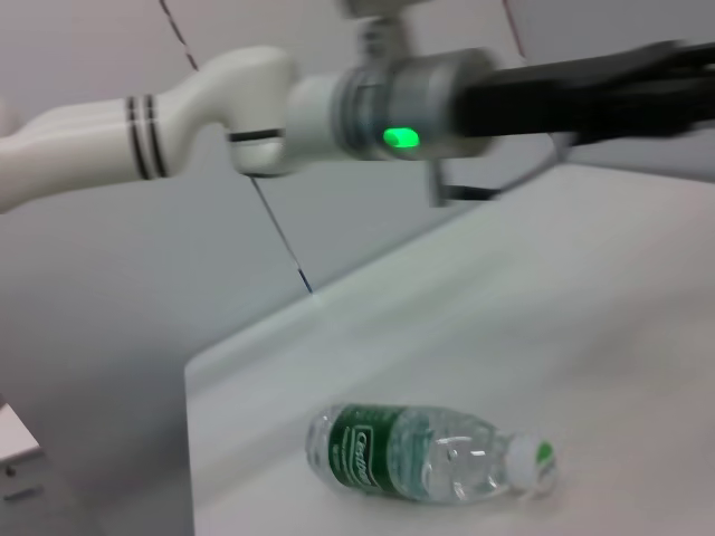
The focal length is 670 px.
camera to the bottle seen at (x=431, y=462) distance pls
16.8 in

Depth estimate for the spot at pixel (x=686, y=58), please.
14.6 in

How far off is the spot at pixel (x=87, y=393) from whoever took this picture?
33.7 in

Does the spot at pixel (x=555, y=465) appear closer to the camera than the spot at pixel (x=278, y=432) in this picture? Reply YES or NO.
YES

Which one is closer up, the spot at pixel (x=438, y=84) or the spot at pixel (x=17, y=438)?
the spot at pixel (x=438, y=84)

